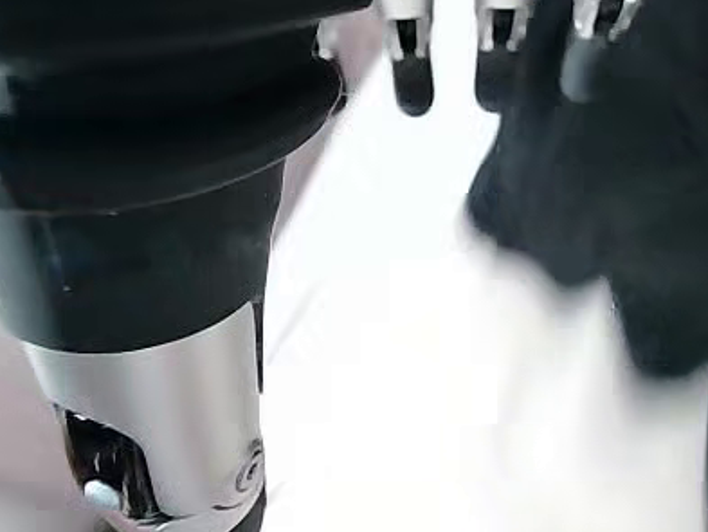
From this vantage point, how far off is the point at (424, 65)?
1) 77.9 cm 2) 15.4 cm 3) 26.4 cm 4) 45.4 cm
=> 2
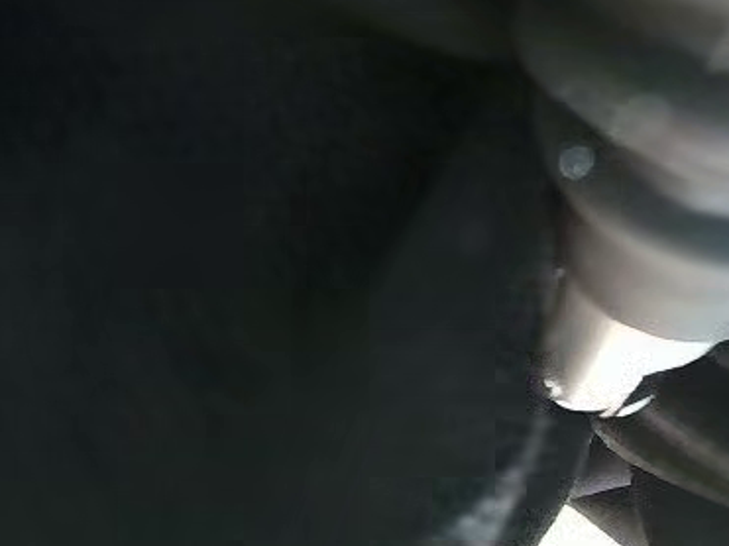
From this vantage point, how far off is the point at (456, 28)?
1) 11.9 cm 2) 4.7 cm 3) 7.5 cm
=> 3
